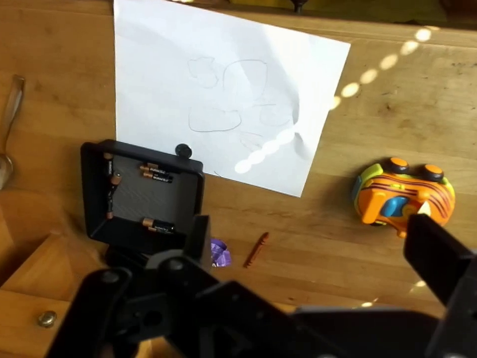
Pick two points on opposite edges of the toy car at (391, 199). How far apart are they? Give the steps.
Physical span ≈ 11.9 cm
Edge pixels: (356, 211), (448, 181)
Span in pixels = √((448 - 356)² + (211 - 181)²) = 97 px
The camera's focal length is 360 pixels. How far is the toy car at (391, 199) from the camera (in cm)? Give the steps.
Depth = focal length × physical span / span in pixels = 360 × 11.9 / 97 = 44.2 cm
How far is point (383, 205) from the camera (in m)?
0.452
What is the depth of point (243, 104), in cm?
46.7
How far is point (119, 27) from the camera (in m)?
0.442
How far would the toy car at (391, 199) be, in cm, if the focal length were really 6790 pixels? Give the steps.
Depth = focal length × physical span / span in pixels = 6790 × 11.9 / 97 = 833.0 cm
